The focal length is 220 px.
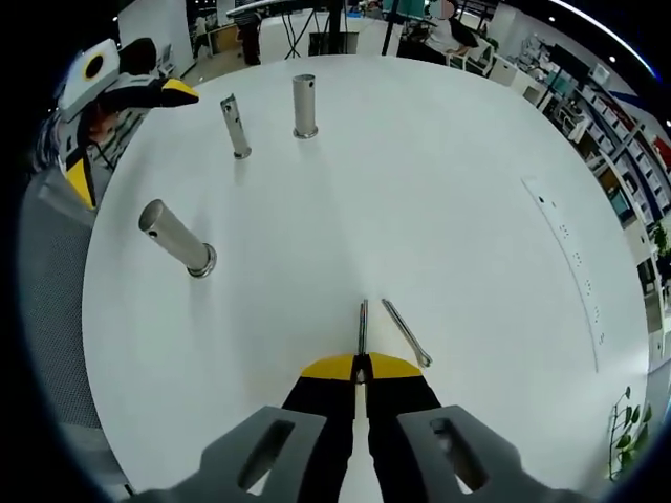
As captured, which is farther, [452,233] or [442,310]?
[452,233]

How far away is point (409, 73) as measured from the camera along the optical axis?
32.2 cm

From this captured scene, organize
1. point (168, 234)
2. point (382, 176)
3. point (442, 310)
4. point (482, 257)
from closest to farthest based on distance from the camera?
point (168, 234)
point (442, 310)
point (482, 257)
point (382, 176)

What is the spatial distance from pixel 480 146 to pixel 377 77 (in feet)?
0.711

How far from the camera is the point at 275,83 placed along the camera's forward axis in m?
0.260

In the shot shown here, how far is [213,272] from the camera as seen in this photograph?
135 mm

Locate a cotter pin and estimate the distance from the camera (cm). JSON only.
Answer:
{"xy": [364, 326], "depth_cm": 13.0}

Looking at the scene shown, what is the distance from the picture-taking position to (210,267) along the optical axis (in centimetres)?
13.5

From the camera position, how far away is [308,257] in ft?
0.482

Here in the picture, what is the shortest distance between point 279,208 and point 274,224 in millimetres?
15

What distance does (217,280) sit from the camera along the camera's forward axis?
0.133 meters

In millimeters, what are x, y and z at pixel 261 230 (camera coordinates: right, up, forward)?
(-64, 19, 152)

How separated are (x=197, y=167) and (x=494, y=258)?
0.294 m

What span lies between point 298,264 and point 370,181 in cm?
9.2

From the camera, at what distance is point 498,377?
0.394ft

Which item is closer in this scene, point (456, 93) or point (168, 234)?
point (168, 234)

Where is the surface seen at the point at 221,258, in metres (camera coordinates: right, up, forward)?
(-0.091, -0.001, 0.140)

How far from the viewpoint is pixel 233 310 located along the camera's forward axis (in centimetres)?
12.7

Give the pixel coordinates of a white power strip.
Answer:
(571,263)
